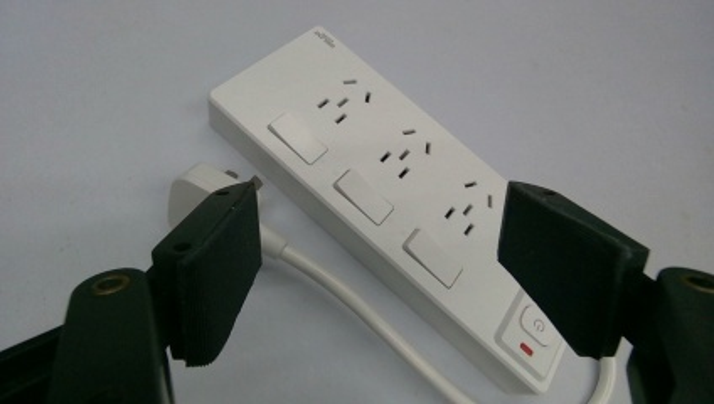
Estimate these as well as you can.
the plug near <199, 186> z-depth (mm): 146
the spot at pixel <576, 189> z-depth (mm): 252
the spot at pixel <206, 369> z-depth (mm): 153
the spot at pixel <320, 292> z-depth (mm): 179
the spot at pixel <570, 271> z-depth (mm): 83
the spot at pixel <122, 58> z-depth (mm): 203
